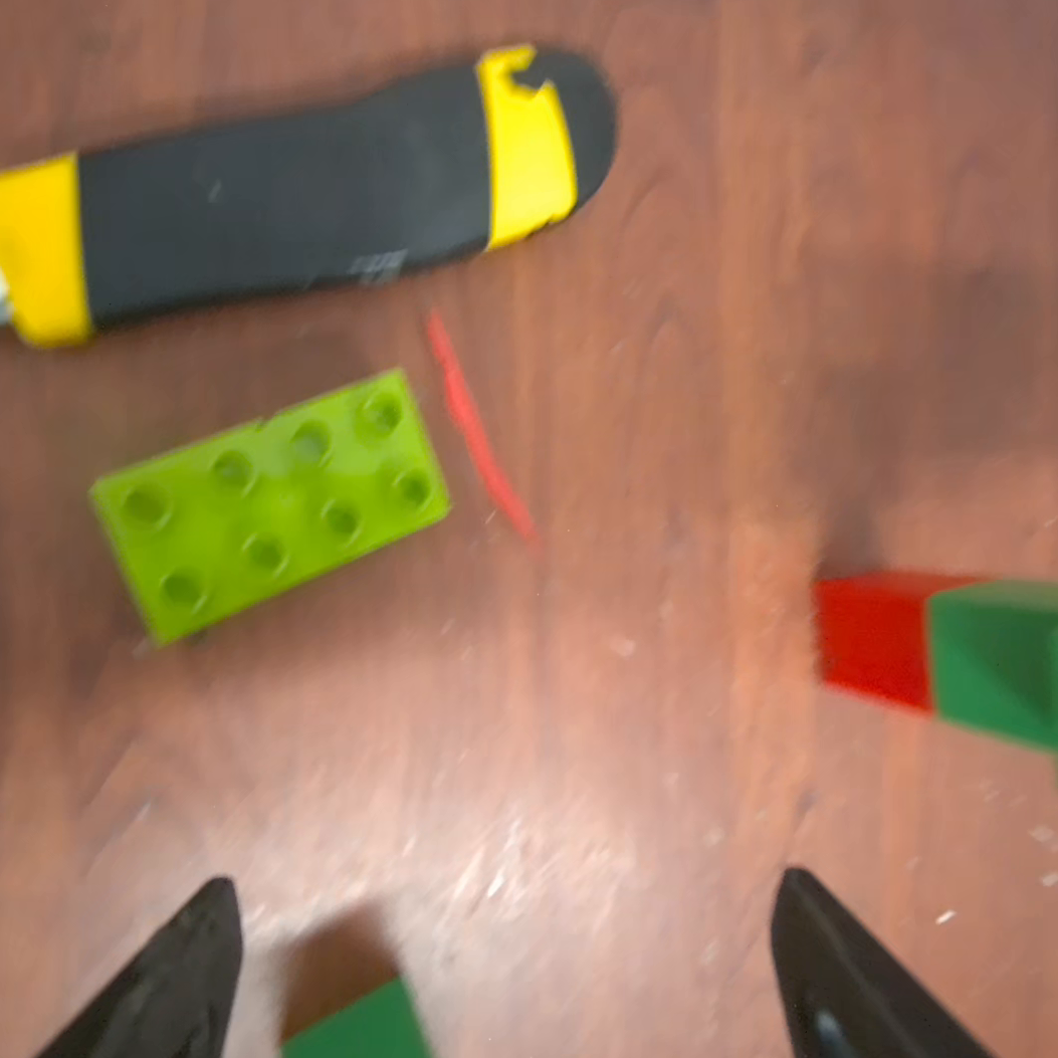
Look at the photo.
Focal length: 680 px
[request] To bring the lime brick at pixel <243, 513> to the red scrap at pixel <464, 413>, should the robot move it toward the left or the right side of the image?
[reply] right
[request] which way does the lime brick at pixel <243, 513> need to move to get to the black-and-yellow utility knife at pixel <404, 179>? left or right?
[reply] right
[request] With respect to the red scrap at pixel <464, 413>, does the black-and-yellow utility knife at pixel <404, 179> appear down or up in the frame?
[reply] up
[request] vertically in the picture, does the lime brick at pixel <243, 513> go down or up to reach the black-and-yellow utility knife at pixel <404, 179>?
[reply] up
